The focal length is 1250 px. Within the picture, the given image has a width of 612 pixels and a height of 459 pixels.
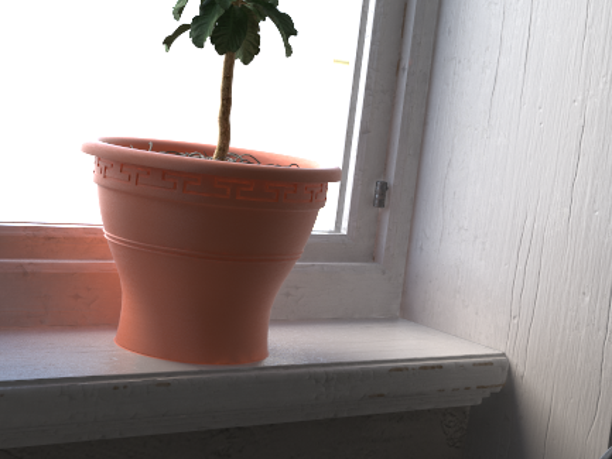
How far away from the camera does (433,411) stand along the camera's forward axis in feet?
4.91

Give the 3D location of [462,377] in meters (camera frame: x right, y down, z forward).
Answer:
(0.18, 0.17, 1.44)

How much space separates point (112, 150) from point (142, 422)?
0.86 ft

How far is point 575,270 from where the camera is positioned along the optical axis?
4.60 ft

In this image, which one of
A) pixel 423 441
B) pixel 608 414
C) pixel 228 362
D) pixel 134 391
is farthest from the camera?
pixel 423 441

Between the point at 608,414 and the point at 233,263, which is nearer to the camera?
the point at 233,263

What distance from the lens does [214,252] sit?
122 centimetres

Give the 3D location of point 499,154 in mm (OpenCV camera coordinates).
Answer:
(235, -91, 1502)

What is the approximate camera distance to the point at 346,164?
163 cm

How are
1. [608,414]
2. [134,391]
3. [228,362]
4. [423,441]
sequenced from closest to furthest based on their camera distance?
1. [134,391]
2. [228,362]
3. [608,414]
4. [423,441]

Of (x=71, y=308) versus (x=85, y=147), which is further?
(x=71, y=308)

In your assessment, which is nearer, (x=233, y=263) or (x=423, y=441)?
(x=233, y=263)

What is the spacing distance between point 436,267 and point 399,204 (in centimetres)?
10

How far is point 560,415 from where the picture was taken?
4.65 ft

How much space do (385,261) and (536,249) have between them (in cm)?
24

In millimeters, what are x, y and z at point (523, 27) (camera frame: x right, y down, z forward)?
(260, -242, 1476)

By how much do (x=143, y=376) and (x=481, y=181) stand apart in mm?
532

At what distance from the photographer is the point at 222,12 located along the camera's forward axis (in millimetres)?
1254

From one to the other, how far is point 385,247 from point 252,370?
0.40 metres

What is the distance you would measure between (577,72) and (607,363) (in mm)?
330

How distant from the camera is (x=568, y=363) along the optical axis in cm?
141

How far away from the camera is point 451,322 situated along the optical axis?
1.56 meters

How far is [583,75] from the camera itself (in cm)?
140
